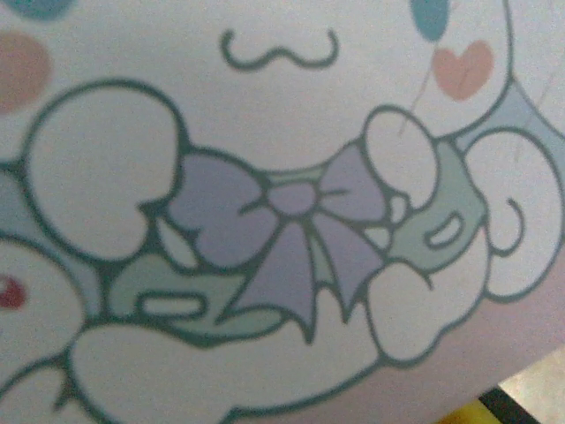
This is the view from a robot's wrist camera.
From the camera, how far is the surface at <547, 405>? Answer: 7.9 in or so.
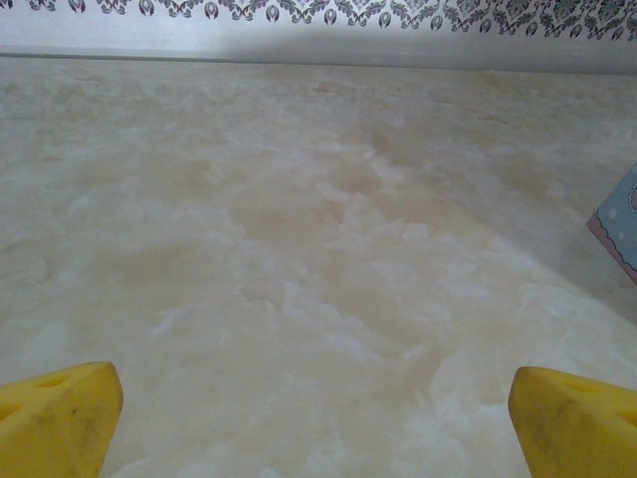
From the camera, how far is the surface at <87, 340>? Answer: 6.8 in or so.
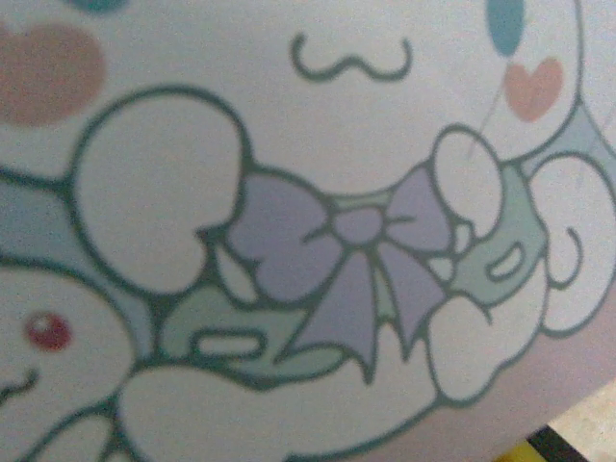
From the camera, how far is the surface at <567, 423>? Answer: 8.1 in or so.
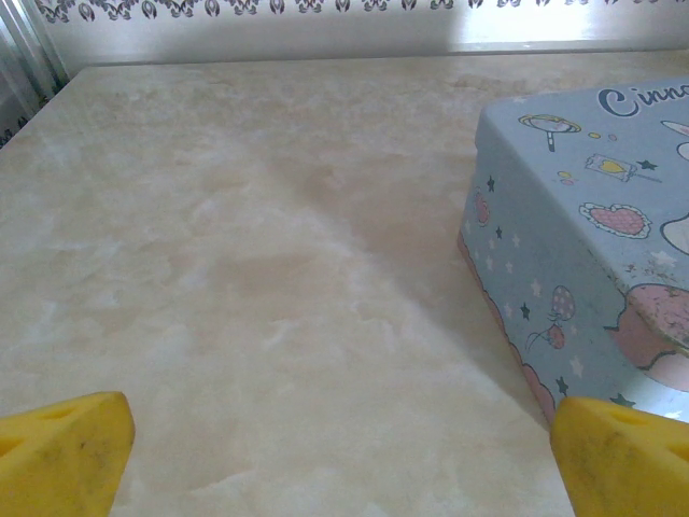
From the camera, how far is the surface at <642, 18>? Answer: 15.1 in or so.
